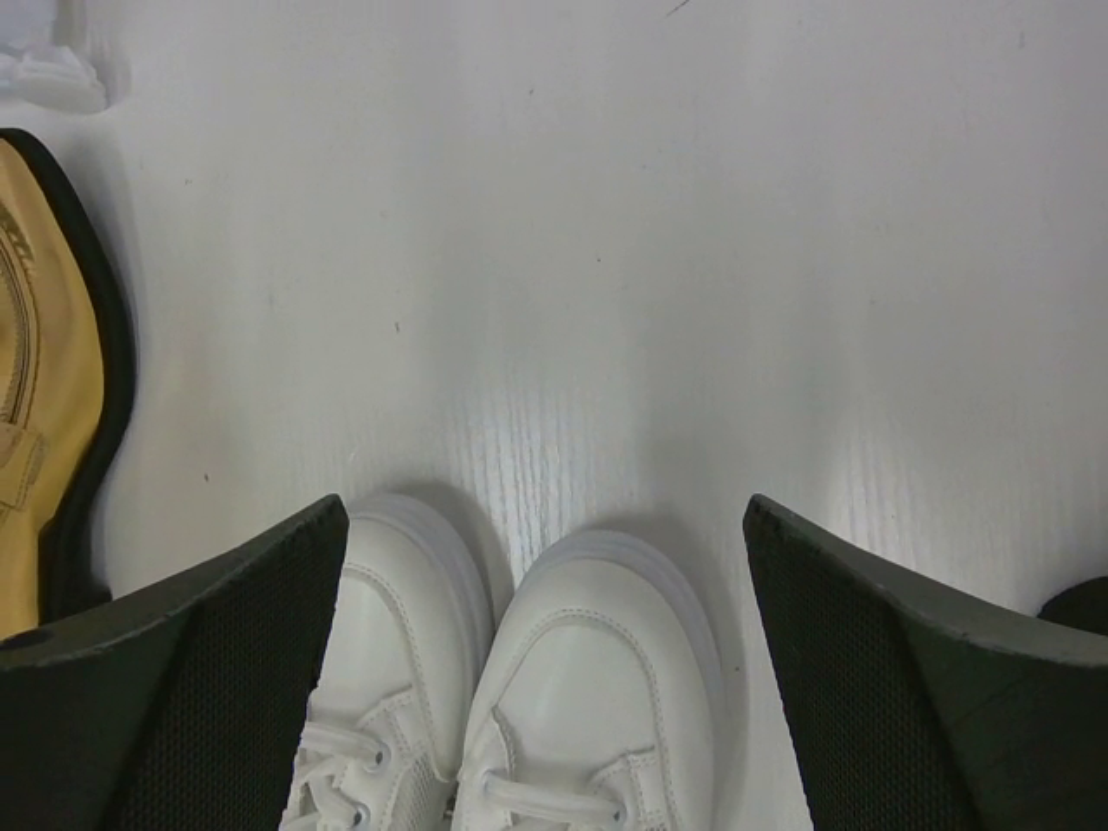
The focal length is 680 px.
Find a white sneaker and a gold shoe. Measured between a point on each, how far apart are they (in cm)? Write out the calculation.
White sneaker: at (598, 705), depth ≈ 21.1 cm
Gold shoe: at (66, 345), depth ≈ 29.0 cm
Difference across the image ≈ 25.5 cm
Depth difference = 29.0 - 21.1 = 7.9 cm
Distance = √(difference across the image² + depth difference²) = √(25.5² + 7.9²) = 26.7 cm
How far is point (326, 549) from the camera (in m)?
0.14
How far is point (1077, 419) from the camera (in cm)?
21.2
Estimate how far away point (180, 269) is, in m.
0.31
